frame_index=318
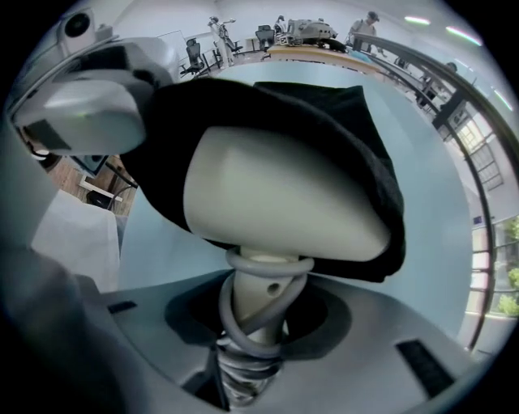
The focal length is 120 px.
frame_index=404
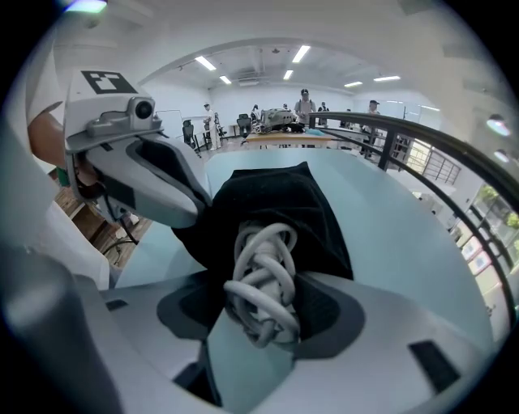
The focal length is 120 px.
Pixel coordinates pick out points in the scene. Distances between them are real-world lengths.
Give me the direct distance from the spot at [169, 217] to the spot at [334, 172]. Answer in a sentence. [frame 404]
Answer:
Measured point to point, the spot at [169, 217] and the spot at [334, 172] are 47.3 cm apart.
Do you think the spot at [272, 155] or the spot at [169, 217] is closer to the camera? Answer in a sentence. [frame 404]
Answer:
Between the spot at [272, 155] and the spot at [169, 217], the one that comes first in depth is the spot at [169, 217].
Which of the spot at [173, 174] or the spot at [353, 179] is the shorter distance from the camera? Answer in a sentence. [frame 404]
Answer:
Of the spot at [353, 179] and the spot at [173, 174], the one nearer the lens is the spot at [173, 174].
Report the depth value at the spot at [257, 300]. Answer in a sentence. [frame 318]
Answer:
The spot at [257, 300] sits 6.7 cm from the camera.
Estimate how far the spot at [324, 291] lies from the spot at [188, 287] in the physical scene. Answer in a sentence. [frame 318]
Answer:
The direct distance between the spot at [188, 287] and the spot at [324, 291] works out to 8.5 cm.
